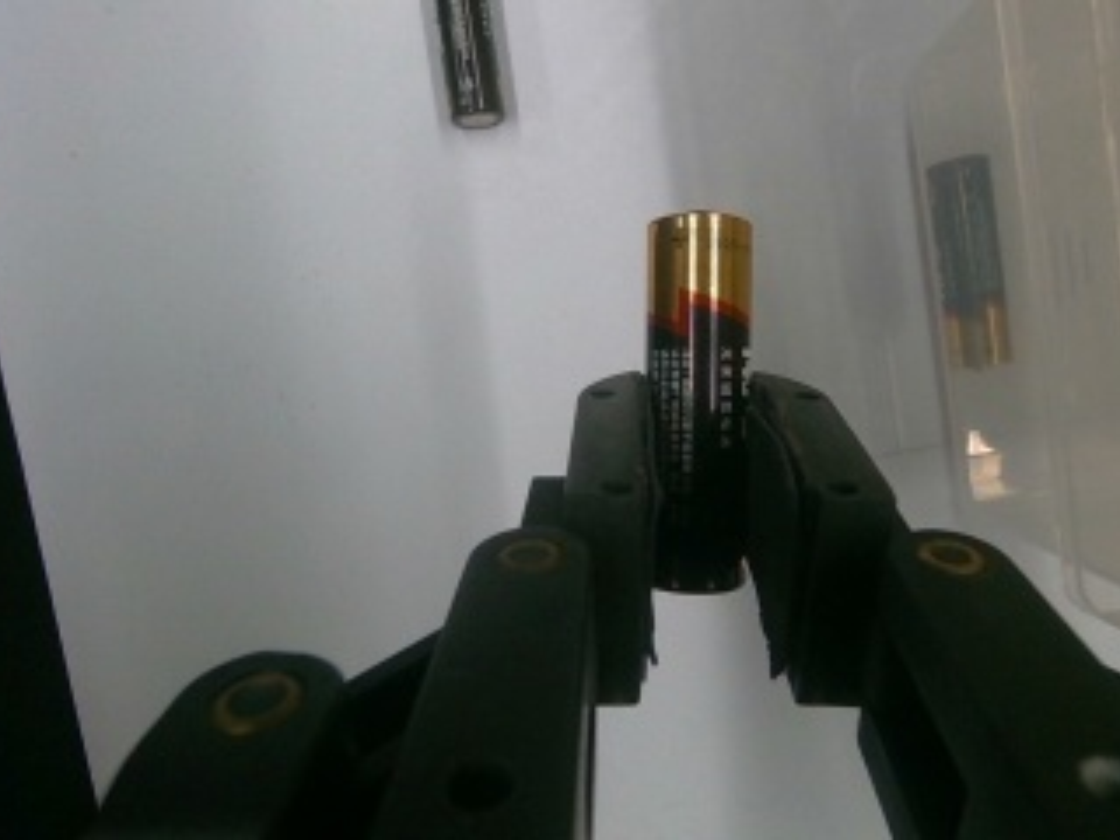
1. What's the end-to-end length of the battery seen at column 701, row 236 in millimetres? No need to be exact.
Approximately 49 millimetres
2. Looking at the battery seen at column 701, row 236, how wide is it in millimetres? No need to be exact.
Approximately 12 millimetres
